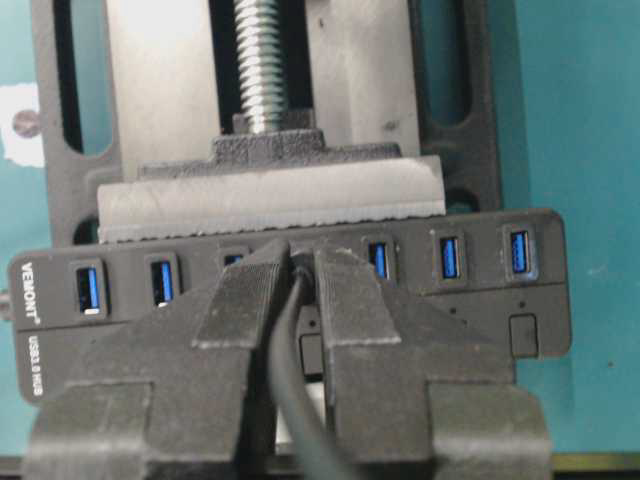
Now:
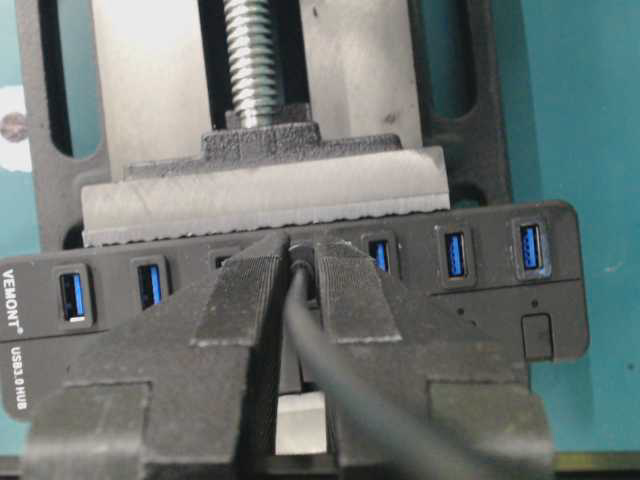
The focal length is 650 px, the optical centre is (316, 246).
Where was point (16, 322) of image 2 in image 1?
[34, 313]
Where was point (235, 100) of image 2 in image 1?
[244, 106]
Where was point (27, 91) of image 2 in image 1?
[41, 90]
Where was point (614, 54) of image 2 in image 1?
[603, 68]
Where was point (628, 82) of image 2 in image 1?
[615, 95]
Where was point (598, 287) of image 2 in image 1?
[582, 289]
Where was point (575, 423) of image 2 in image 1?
[557, 417]
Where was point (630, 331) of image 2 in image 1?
[611, 331]
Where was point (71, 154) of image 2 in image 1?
[82, 151]
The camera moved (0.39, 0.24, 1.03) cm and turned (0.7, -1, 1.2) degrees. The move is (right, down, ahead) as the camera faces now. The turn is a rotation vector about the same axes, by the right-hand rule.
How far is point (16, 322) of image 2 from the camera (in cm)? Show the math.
Match in image 1: (34, 313)
Lens distortion: small
Without the rotation = (34, 313) rotated by (-0.7, 1, -1.2) degrees = (49, 326)
Disparity in x = 49 − 16 = 33 px
Pixels from centre = 49 − 316 = -267 px
Depth = (focal length × move right − pixels from centre × move ahead) / disparity = (650 × 0.39 − (-267) × 1.03) / 33 = (253.5 − (-275.01)) / 33 = 528.51 / 33 = 16.0 cm
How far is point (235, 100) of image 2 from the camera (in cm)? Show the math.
Match in image 1: (244, 106)
Lens distortion: small
Without the rotation = (244, 106) rotated by (-0.7, 1, -1.2) degrees = (253, 116)
Disparity in x = 253 − 235 = 18 px
Pixels from centre = 253 − 316 = -63 px
Depth = (focal length × move right − pixels from centre × move ahead) / disparity = (650 × 0.39 − (-63) × 1.03) / 18 = (253.5 − (-64.89)) / 18 = 318.39 / 18 = 17.7 cm
